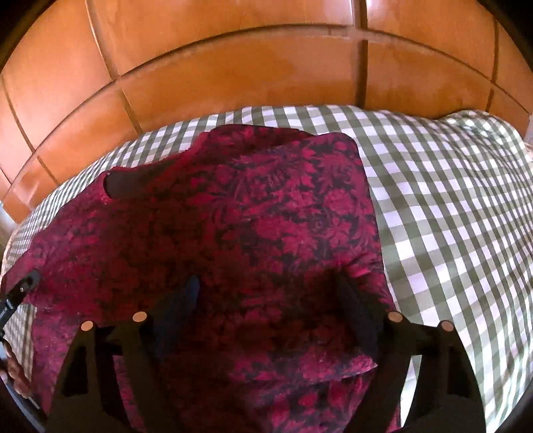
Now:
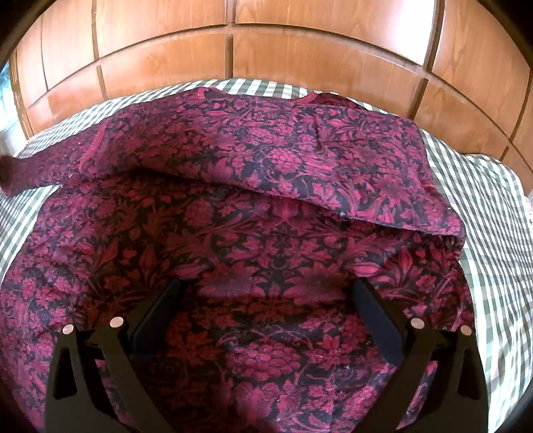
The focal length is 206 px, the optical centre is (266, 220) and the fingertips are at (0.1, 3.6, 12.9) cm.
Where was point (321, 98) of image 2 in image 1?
[208, 144]
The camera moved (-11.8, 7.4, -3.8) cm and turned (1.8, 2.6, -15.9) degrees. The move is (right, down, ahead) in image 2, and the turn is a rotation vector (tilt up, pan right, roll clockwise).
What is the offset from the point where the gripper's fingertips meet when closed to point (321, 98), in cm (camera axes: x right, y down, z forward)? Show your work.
In image 1: (208, 144)
Lens distortion: too large to triangulate
Estimated depth ≈ 23.5 cm
Right of the camera ≈ 7.4 cm
Down from the camera ≈ -16.3 cm
From the fingertips = (right, down, depth) - fingertips = (7.4, -16.3, 23.5) - (0.1, 3.6, 12.9) = (7.3, -19.9, 10.6) cm
Between the fingers? no
